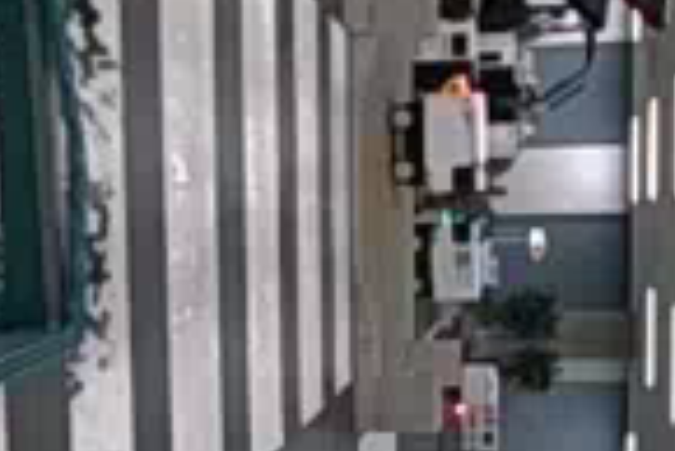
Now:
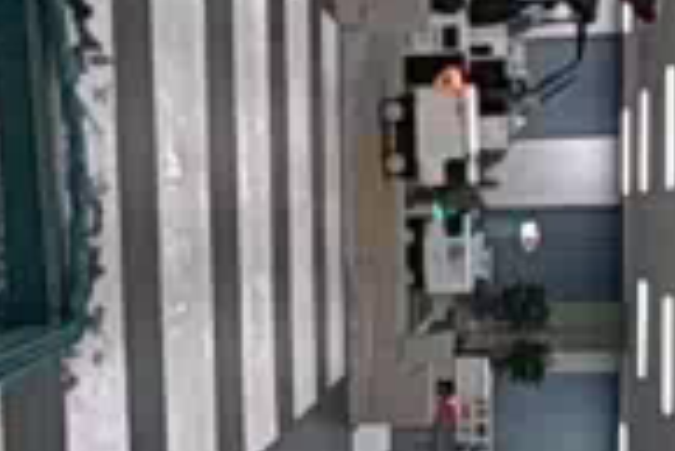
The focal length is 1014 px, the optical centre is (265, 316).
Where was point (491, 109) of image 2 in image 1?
[499, 116]
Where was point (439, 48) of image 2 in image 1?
[448, 55]
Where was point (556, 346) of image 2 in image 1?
[563, 354]
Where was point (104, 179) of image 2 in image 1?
[110, 184]
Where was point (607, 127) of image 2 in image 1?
[616, 136]
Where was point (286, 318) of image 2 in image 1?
[293, 324]
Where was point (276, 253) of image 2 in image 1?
[284, 259]
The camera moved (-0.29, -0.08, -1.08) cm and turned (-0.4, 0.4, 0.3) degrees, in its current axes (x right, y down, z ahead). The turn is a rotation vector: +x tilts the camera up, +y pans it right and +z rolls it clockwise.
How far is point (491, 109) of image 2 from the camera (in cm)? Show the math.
In image 1: (499, 116)
Lens distortion: small
Corrected for the turn = (499, 116) rotated by (0.4, -0.4, -0.3) degrees = (491, 108)
Parallax in y = 108 - 109 = -1 px, too small to triangulate
Depth ≈ 972.5 cm
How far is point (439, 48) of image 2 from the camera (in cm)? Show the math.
In image 1: (448, 55)
Lens distortion: small
Corrected for the turn = (448, 55) rotated by (0.4, -0.4, -0.3) degrees = (440, 47)
Parallax in x = 440 - 439 = 1 px, too small to triangulate
Depth ≈ 901.4 cm
